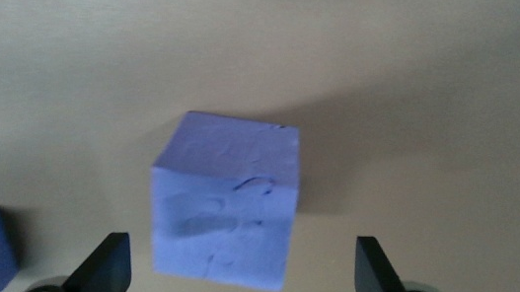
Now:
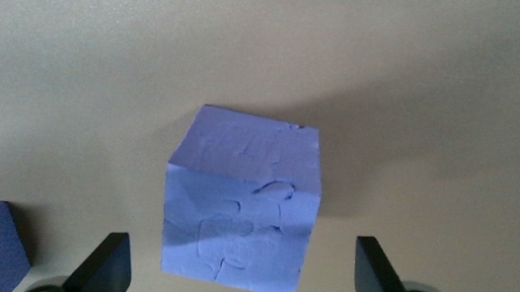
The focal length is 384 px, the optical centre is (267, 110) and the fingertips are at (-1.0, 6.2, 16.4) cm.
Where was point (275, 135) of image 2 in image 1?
[256, 136]
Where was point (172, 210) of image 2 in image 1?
[158, 210]
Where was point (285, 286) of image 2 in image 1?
[272, 279]
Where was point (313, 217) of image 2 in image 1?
[292, 209]
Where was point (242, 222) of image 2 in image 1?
[226, 219]
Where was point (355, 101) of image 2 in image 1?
[335, 102]
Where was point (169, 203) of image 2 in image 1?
[155, 204]
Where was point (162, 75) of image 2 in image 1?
[148, 82]
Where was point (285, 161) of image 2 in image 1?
[265, 158]
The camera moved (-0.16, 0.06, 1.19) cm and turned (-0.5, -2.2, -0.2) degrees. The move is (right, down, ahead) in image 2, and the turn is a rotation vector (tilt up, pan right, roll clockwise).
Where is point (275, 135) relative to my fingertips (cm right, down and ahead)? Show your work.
Same point in image 1: (256, 136)
Lens distortion: small
With the camera's turn undone = (256, 136) rotated by (0.5, 2.2, 0.2) degrees = (271, 133)
Disparity in x = 271 − 275 = -4 px, too small to triangulate
Depth ≈ 18.1 cm
Right of the camera = (x − centre x) × depth / focal length = (275 − 267) × 18.1 / 384 = 0.4 cm
Down from the camera = (y − centre y) × depth / focal length = (135 − 110) × 18.1 / 384 = 1.2 cm
From the fingertips = (right, down, depth) − fingertips = (0.4, 1.2, 18.1) − (-1.0, 6.2, 16.4) = (1.4, -5.0, 1.7) cm
Would the fingertips close on that exact spot? no
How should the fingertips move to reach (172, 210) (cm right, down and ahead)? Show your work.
Same point in image 1: (158, 210)
Lens distortion: small
With the camera's turn undone = (158, 210) rotated by (0.5, 2.2, 0.2) degrees = (174, 205)
Disparity in y = 205 − 210 = -5 px, too small to triangulate
Depth ≈ 15.3 cm
Right of the camera = (x − centre x) × depth / focal length = (172 − 267) × 15.3 / 384 = -3.8 cm
Down from the camera = (y − centre y) × depth / focal length = (210 − 110) × 15.3 / 384 = 4.0 cm
From the fingertips = (right, down, depth) − fingertips = (-3.8, 4.0, 15.3) − (-1.0, 6.2, 16.4) = (-2.8, -2.2, -1.1) cm
Would the fingertips close on that exact spot? no
